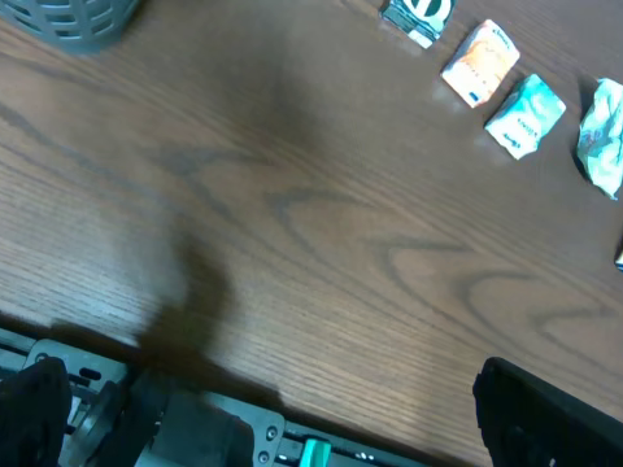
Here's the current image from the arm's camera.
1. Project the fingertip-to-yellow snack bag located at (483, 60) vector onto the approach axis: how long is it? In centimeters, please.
38.9
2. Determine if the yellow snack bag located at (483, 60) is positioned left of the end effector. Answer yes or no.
no
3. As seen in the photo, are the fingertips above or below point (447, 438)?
above
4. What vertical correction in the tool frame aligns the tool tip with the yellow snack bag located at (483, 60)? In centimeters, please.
4.5 up
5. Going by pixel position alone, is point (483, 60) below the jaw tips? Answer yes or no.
no
